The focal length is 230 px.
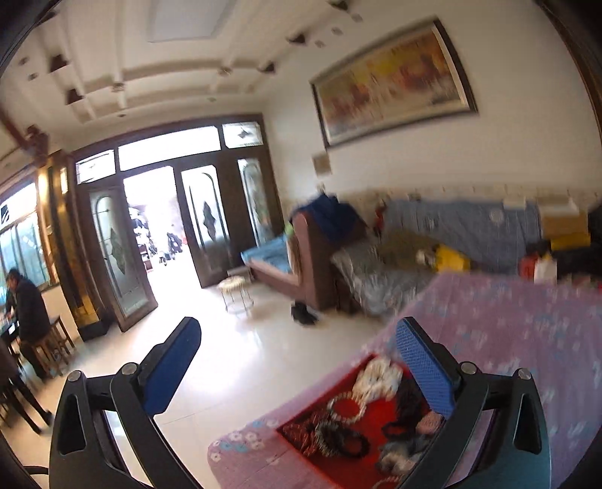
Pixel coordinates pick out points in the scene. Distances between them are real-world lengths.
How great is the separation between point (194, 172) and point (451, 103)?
3.362 m

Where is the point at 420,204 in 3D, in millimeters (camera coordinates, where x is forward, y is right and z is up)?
(1786, 1043, 409)

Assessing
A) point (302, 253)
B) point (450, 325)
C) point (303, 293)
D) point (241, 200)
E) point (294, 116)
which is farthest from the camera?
point (241, 200)

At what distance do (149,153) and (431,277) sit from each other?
147.27 inches

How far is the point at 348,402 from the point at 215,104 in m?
4.148

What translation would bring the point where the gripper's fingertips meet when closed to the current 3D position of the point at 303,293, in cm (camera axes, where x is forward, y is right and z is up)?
(203.8, 3.9, -36.6)

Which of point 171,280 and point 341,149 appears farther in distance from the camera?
point 171,280

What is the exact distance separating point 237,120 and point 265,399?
3.909 meters

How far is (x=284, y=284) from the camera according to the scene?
245.3 centimetres

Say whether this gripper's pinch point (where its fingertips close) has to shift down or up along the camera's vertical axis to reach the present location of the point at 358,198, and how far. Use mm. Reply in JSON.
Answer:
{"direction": "up", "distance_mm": 515}

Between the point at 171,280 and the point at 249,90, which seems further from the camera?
the point at 171,280

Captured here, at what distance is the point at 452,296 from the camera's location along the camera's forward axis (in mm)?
561

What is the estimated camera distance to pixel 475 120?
1.231 metres

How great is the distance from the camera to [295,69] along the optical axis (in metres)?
2.593

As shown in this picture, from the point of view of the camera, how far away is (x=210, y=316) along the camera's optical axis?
2405mm

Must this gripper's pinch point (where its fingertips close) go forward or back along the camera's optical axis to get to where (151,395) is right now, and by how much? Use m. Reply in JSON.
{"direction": "back", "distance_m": 0.073}

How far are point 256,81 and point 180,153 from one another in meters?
1.599

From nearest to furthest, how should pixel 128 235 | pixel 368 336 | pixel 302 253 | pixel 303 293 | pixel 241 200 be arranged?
pixel 368 336
pixel 302 253
pixel 303 293
pixel 128 235
pixel 241 200

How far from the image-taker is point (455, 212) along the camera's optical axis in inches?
58.15

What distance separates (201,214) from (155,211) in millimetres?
931

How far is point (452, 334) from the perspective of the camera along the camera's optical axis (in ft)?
1.383

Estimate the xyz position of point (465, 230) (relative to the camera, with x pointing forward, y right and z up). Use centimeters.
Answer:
(138.0, 122.3, 15.1)

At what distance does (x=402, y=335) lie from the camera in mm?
102

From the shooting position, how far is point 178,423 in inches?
38.94

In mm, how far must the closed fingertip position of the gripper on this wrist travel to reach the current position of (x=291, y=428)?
263

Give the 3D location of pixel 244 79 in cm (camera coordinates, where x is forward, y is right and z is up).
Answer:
(269.0, -82.0, 256.4)

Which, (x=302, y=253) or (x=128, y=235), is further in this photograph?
(x=128, y=235)
